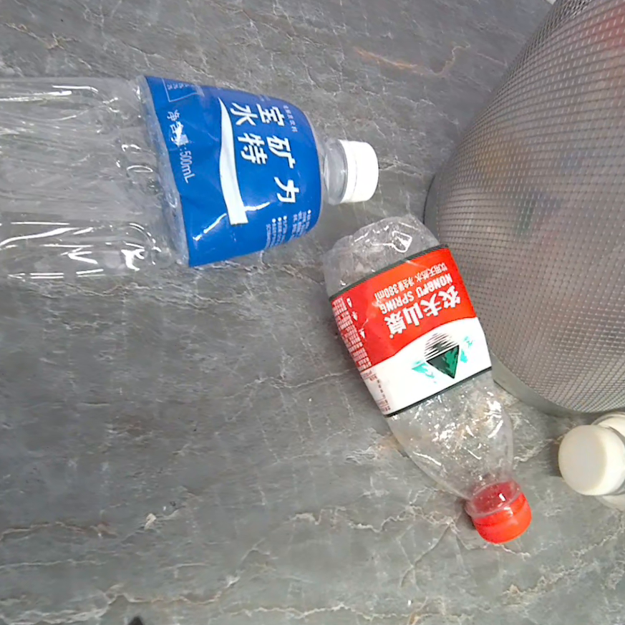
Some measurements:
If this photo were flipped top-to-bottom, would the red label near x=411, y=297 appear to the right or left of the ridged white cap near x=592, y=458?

left

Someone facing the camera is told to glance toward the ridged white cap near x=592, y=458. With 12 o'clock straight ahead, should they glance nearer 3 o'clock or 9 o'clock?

9 o'clock

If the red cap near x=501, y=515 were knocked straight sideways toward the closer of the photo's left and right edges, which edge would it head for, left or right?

right

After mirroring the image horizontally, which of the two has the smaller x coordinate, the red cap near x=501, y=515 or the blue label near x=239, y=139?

the red cap

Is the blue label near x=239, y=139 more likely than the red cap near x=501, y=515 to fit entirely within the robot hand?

no

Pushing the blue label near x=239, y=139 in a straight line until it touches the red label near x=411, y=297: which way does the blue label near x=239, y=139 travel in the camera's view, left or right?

right

